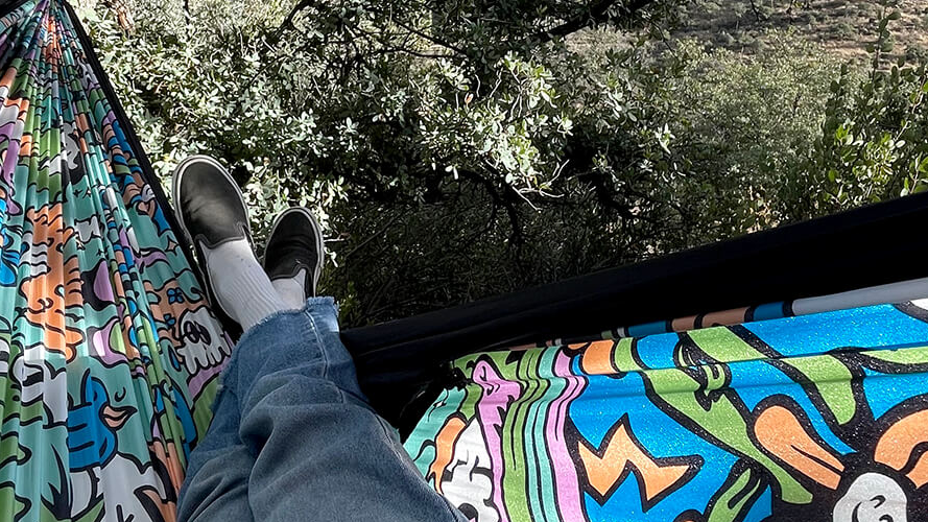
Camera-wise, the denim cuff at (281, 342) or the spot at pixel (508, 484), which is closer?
spot at pixel (508, 484)
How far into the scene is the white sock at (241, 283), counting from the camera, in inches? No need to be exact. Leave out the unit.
52
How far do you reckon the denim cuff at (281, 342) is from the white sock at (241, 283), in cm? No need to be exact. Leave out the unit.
37
